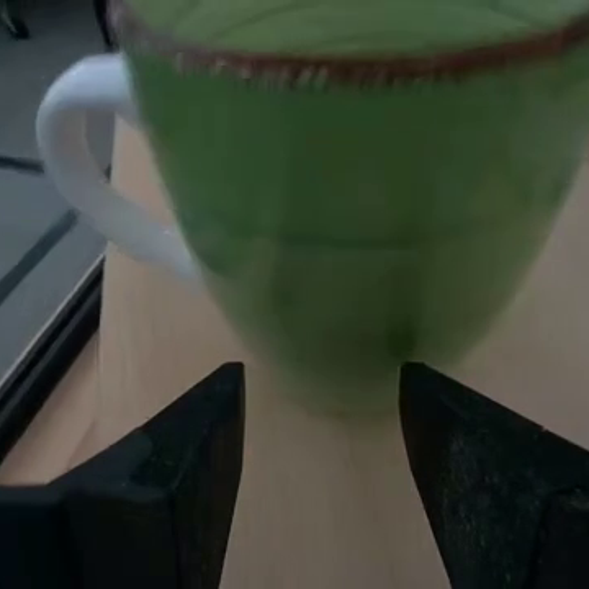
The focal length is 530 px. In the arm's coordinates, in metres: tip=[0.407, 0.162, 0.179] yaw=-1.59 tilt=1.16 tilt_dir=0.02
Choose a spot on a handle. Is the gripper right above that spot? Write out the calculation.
Handle: pixel (125, 229)
Where the gripper would land: (337, 454)
Error right in the picture ≈ -0.051 m
Error up in the picture ≈ 0.047 m
Picture right, in the arm's axes = (cos(yaw), sin(yaw)) = (cos(-1.59), sin(-1.59)) = (-0.019, -1.000)
Picture up, in the arm's axes = (-sin(yaw), cos(yaw)) = (1.000, -0.019)
Move = error right · picture right + error up · picture up = -0.051 · (-0.019, -1.000) + 0.047 · (1.000, -0.019) = (0.048, 0.050) m
Target = tip + move = (0.407, 0.162) + (0.048, 0.050) = (0.455, 0.212) m
Distance to move = √(0.048² + 0.050²) = 0.069 m
Lined up (within 0.02 m)? 0.069 ≥ 0.02, so no
